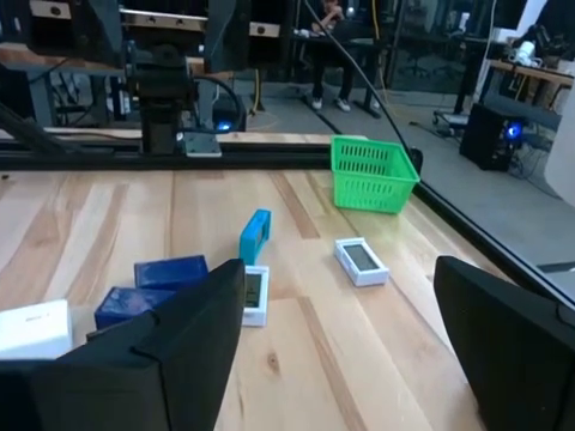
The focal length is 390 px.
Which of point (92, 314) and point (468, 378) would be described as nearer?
point (468, 378)

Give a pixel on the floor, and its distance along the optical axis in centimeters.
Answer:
(441, 174), 307.6 centimeters

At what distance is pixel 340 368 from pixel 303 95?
4729 millimetres

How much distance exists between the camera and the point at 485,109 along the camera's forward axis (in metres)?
3.092

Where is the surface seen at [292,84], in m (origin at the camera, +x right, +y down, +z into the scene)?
(0.074, -1.614, 4.777)

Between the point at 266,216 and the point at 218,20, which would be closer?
the point at 218,20

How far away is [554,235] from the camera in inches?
91.12

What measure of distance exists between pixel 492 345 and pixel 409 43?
16.346 ft

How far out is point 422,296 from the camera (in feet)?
1.224

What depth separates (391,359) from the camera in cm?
30.1

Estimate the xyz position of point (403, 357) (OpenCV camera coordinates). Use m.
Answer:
(0.092, 0.113, 0.304)

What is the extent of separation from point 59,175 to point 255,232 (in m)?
0.321

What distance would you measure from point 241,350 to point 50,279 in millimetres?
187

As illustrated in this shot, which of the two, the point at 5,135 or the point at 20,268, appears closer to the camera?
the point at 20,268

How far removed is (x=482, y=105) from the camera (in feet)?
10.282

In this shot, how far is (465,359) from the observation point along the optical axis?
0.088m

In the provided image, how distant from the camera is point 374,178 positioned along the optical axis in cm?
49.3

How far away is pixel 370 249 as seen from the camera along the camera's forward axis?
0.441m
